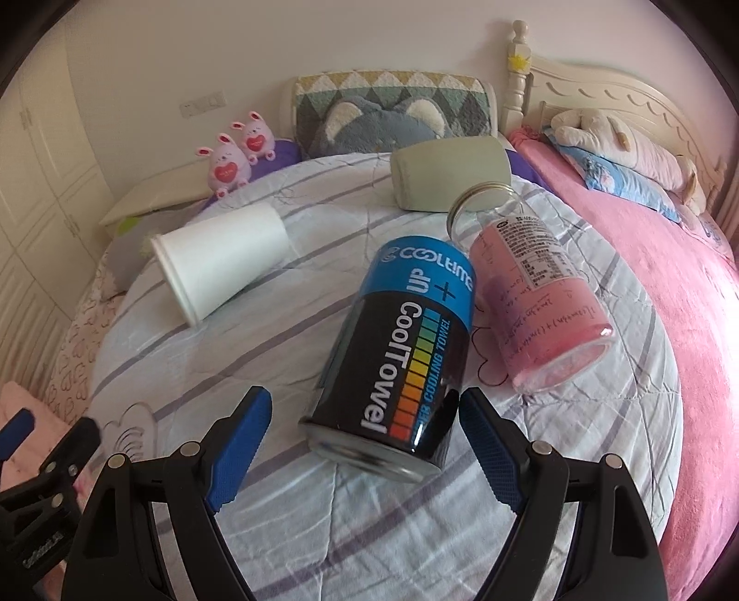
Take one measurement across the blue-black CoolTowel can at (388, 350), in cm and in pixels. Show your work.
Real size ~ 5.5 cm
Edge pixels: (339, 333), (461, 375)
Apparent size = sqrt((461 - 339)**2 + (375 - 333)**2) = 129 px
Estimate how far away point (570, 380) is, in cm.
14.3
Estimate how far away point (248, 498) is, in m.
0.120
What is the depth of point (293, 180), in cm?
31.2
